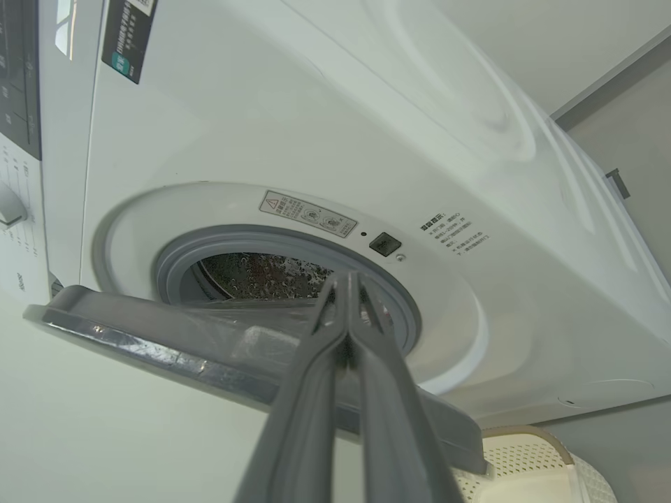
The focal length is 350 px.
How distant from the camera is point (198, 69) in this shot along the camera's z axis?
0.198 m

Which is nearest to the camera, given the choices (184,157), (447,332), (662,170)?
(184,157)

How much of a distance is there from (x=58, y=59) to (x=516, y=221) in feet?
1.009

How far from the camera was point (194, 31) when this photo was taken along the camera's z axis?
18.5 cm

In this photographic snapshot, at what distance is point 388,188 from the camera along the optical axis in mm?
220

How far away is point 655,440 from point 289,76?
0.576m

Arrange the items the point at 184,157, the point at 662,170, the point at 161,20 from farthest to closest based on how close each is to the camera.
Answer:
1. the point at 662,170
2. the point at 184,157
3. the point at 161,20

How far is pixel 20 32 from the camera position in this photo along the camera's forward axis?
21.0 cm

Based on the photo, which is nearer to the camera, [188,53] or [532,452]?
[188,53]

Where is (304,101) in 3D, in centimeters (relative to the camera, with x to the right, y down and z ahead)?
(-1.8, -8.3, 19.6)

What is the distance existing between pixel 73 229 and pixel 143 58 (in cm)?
21.8

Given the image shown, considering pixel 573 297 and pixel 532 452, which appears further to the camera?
pixel 532 452

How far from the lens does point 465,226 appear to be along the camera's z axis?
0.228m

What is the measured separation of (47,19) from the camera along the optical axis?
199 mm

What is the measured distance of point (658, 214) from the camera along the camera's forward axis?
0.563 meters

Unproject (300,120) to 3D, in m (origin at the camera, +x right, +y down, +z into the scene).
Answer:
(-0.021, -0.076, 0.204)

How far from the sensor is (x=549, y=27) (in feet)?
2.009

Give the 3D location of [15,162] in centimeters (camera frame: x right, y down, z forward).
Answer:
(-27.9, -7.8, 29.3)

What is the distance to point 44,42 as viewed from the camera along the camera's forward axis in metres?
0.210

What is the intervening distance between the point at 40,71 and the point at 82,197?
0.340 feet

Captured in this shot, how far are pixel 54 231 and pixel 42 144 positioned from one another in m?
0.114

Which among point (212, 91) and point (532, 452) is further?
point (532, 452)
